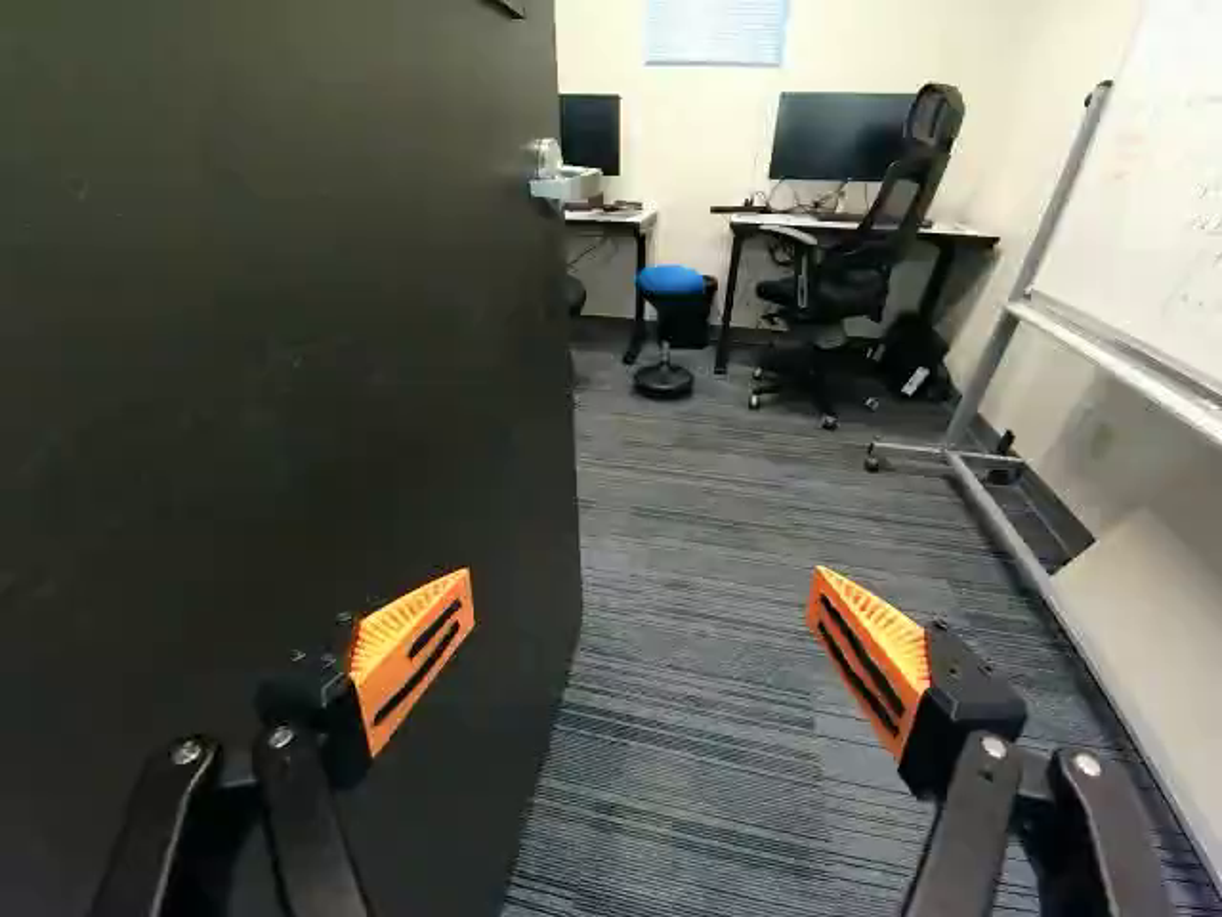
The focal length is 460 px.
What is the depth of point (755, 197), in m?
2.550
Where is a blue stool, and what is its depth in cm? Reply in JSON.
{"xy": [680, 295], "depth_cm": 202.3}
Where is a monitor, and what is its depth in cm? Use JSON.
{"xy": [833, 134], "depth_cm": 216.2}
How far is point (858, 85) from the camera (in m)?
2.232
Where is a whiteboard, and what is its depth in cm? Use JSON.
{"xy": [1131, 262], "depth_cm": 103.3}
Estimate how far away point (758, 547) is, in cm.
147.2
